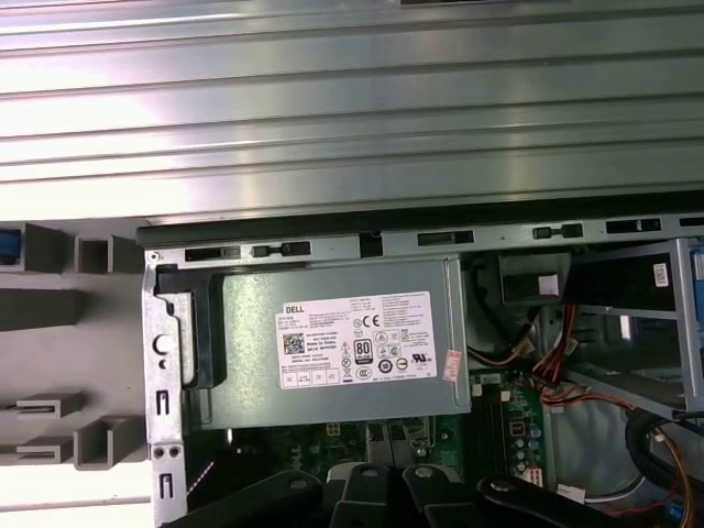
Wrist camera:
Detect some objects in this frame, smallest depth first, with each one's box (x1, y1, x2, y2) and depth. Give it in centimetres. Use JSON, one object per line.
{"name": "metal drive bay", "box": [275, 292, 438, 389], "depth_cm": 21.6}
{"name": "black cable", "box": [625, 409, 704, 495], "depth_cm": 29.5}
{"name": "orange wire bundle", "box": [532, 305, 578, 383], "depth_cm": 31.5}
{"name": "green circuit board", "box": [470, 371, 547, 476], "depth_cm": 35.0}
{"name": "black cable", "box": [470, 264, 510, 343], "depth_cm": 36.4}

